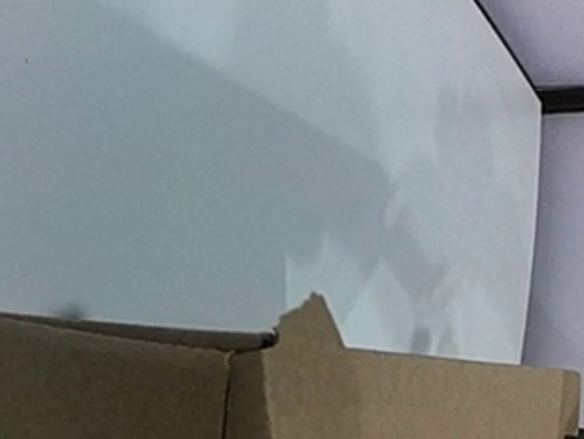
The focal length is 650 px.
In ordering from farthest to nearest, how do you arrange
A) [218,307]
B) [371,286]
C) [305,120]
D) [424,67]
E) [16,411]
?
[424,67] > [371,286] > [305,120] > [218,307] > [16,411]

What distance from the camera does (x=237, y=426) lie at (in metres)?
0.088

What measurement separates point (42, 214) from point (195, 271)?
0.304ft

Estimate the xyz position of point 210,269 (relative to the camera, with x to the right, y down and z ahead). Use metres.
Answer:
(-0.041, 0.026, 0.328)

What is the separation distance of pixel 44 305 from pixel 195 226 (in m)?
0.092

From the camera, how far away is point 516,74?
28.71 inches

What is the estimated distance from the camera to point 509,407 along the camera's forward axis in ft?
0.699

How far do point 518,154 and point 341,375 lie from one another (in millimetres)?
679

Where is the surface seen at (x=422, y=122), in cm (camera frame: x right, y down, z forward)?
(10.7, -7.8, 51.8)

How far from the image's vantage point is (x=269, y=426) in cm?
8.8

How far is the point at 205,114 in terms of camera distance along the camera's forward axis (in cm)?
32.1

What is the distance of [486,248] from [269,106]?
1.216 ft

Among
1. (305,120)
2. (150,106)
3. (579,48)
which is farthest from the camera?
(579,48)

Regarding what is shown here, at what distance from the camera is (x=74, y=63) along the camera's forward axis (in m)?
0.257

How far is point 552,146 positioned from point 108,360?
0.965 m

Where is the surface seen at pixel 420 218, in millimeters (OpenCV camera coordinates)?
(104, -1, 520)

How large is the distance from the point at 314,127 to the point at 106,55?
0.159 m

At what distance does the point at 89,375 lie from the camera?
10.6 cm

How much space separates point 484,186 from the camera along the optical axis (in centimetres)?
63.7

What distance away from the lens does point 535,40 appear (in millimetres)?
823

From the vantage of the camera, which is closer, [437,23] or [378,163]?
[378,163]

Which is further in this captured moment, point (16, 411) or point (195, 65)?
point (195, 65)
